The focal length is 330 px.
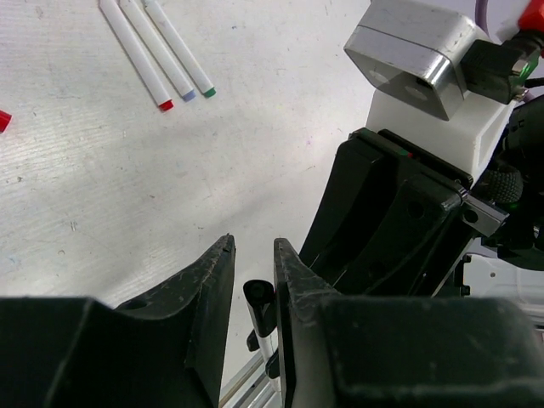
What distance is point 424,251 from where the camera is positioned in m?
0.148

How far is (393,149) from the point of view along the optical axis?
0.504ft

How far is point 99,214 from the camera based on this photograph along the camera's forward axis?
0.253 meters

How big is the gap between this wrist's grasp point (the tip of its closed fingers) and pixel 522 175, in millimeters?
152

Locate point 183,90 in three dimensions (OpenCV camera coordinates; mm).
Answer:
(-76, -108, 307)

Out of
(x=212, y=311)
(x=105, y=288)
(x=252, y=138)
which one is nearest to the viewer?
(x=212, y=311)

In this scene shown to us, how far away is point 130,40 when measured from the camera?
271 mm

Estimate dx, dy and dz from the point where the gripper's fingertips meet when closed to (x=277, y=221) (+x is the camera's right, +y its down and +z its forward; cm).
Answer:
(2.0, 0.0, 25.3)

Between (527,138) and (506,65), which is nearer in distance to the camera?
(506,65)

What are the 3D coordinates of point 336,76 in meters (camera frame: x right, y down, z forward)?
(0.112, -0.208, 0.527)

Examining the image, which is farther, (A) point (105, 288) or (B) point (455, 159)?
(A) point (105, 288)

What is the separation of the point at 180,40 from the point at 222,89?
0.210 feet

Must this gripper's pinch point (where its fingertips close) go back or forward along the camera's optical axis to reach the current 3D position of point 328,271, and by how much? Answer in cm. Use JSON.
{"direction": "forward", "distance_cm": 2.7}

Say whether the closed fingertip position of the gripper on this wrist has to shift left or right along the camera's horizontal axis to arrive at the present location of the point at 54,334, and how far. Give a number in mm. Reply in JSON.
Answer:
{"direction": "left", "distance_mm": 16}

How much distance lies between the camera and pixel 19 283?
21.4 centimetres

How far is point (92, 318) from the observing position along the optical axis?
1.55 inches

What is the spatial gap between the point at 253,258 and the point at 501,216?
0.265m

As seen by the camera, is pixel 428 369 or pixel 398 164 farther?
pixel 398 164

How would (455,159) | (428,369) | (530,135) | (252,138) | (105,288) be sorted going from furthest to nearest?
1. (252,138)
2. (105,288)
3. (530,135)
4. (455,159)
5. (428,369)

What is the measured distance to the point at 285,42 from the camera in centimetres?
43.5

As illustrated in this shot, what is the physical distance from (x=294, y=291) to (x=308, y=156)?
38.9 centimetres

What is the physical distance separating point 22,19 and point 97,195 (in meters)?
0.128

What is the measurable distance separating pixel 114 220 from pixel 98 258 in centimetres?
3.1

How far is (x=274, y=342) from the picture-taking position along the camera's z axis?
0.530 ft

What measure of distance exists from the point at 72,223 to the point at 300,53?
36.5 centimetres

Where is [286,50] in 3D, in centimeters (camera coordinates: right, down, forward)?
(2.7, -20.6, 43.6)

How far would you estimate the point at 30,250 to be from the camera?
0.219 meters
